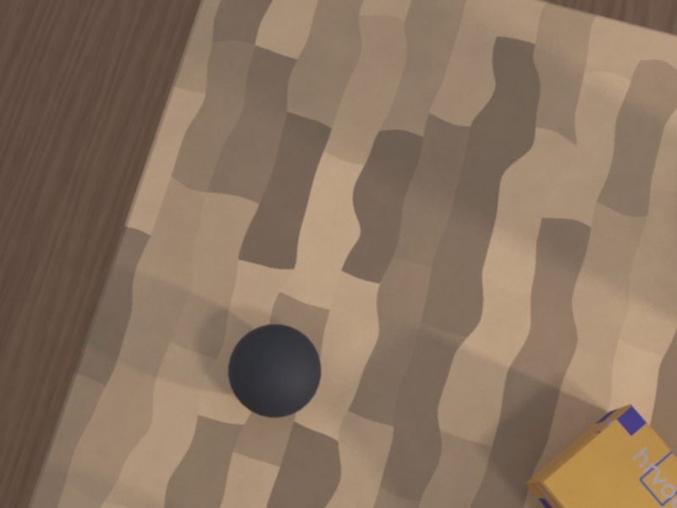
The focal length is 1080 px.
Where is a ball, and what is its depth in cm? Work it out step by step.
Location: (274, 371)
Endpoints: (228, 370), (320, 370)
Apparent span = 320 - 228 = 92 px
True span ≈ 3.8 cm
Distance from the camera = focal length × true span / apparent span = 1080 × 3.8 / 92 = 44.6 cm
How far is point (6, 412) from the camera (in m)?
1.232
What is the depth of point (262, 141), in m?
0.504
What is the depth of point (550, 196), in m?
0.498
